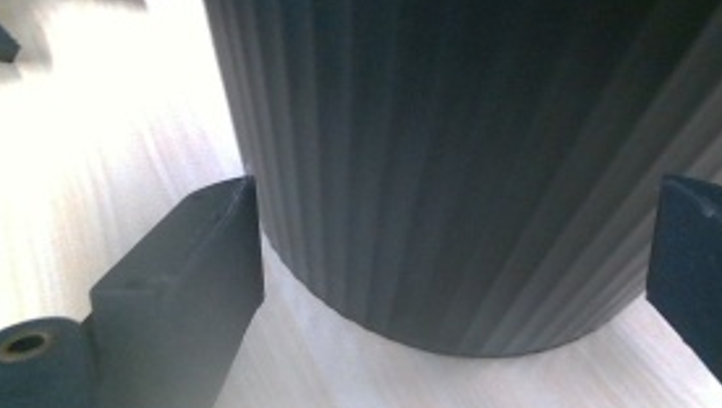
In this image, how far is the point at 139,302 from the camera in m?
0.07

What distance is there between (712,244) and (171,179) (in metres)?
0.22

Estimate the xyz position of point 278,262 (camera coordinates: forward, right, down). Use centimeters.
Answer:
(23.4, -3.3, 2.3)

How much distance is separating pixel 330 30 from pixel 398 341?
13.4 cm

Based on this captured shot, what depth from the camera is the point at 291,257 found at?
21.6 centimetres

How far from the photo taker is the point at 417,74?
11.2cm

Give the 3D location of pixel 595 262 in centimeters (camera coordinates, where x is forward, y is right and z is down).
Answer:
(15.6, 6.6, 1.7)

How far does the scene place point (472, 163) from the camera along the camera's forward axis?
125 mm

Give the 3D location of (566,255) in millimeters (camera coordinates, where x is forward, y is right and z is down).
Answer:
(150, 55, 14)

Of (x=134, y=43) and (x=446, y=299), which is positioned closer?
(x=446, y=299)

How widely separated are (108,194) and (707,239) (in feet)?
0.76

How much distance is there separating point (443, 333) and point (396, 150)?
0.09 m

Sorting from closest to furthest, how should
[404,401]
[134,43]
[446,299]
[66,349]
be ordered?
[66,349] → [446,299] → [404,401] → [134,43]

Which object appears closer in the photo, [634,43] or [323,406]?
[634,43]

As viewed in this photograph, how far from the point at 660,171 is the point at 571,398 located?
4.61 inches

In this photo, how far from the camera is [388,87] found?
11.8cm

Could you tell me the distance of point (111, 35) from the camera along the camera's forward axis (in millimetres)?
311

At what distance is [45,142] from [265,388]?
0.503 feet

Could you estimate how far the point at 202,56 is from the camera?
30.6 cm

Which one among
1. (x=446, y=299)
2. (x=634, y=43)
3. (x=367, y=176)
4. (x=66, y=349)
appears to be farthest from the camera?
(x=446, y=299)

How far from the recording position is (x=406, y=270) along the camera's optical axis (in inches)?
6.73

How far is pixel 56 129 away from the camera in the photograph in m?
0.27

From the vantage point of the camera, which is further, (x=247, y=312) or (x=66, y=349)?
(x=247, y=312)
